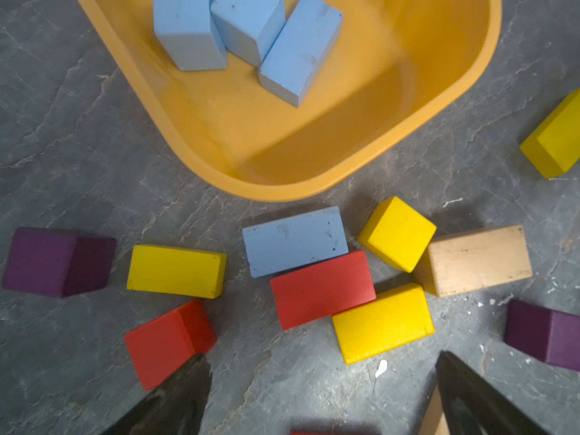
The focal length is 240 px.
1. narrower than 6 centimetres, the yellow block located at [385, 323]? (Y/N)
Y
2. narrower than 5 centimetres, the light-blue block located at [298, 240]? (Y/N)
Y
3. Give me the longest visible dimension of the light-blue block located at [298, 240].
5.9 centimetres
